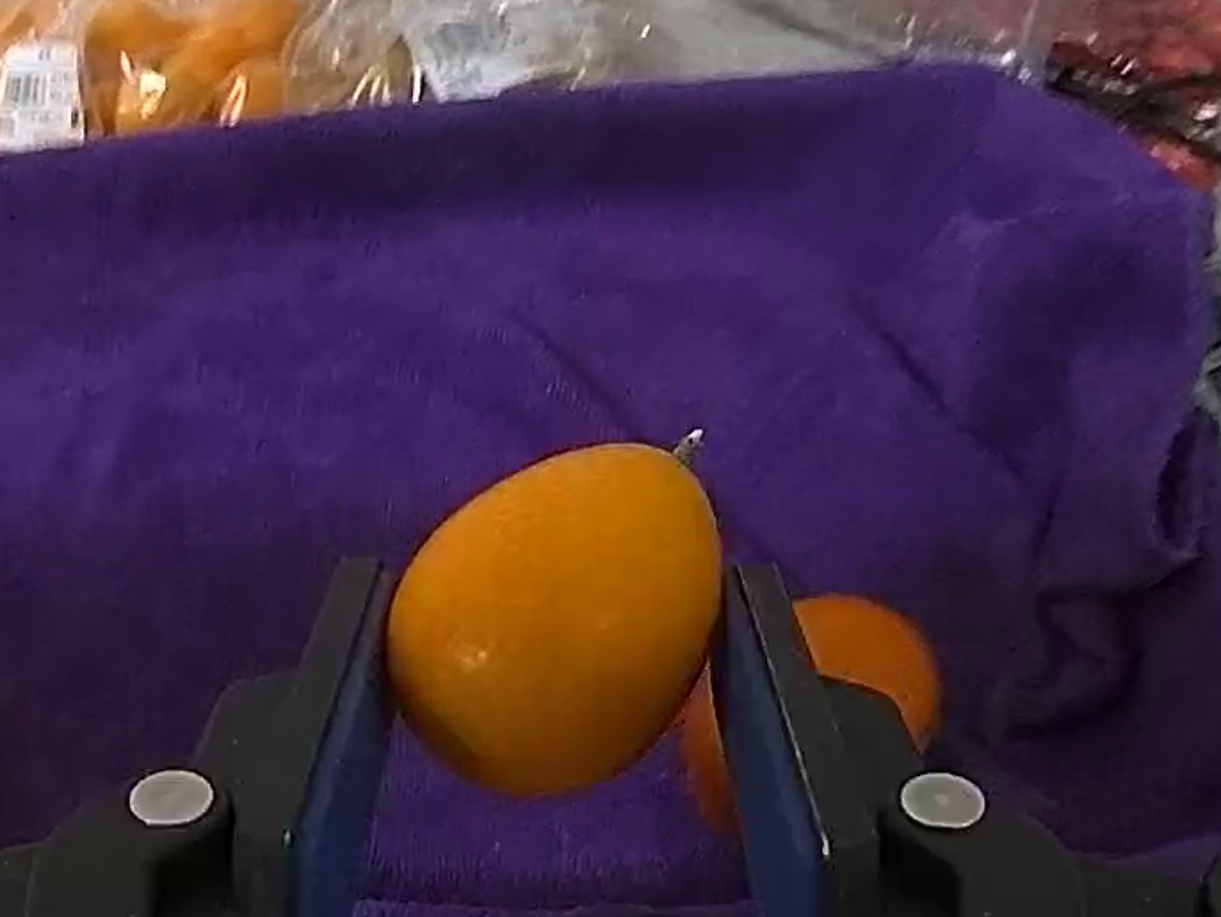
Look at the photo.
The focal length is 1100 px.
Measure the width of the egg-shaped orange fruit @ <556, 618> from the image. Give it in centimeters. ~3.5 centimetres.
